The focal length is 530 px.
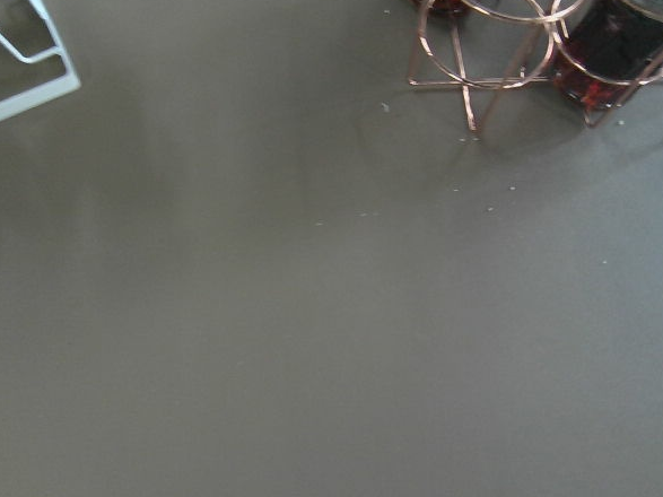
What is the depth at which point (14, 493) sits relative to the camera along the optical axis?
306 mm

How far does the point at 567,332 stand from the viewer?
341mm

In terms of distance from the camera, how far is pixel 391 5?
0.42 metres

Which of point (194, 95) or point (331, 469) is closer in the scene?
point (331, 469)

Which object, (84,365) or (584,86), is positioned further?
(584,86)

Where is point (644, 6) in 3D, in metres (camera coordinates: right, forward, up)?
(0.176, 0.294, 0.136)

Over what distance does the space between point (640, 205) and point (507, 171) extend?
97 millimetres

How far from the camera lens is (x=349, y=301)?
344 millimetres

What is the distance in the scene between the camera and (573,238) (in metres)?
0.36

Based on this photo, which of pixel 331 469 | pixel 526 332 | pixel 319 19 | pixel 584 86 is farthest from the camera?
pixel 319 19

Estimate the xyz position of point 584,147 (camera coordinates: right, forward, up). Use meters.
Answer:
(0.185, 0.383, 0.074)

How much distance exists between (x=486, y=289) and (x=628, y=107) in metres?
0.18

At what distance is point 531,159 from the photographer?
379 millimetres

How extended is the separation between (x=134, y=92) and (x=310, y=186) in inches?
5.82

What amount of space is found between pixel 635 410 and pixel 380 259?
187 millimetres

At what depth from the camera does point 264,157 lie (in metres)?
0.37

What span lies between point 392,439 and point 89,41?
35.9 centimetres

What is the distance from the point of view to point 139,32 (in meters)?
0.40

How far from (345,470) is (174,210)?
0.20 meters

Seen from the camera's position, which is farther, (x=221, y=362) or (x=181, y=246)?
(x=181, y=246)

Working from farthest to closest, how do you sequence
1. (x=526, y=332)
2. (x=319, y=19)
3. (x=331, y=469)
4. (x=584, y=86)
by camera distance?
1. (x=319, y=19)
2. (x=584, y=86)
3. (x=526, y=332)
4. (x=331, y=469)

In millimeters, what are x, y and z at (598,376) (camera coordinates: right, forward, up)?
(171, 333, -82)

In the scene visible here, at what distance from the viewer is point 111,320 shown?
13.26 inches
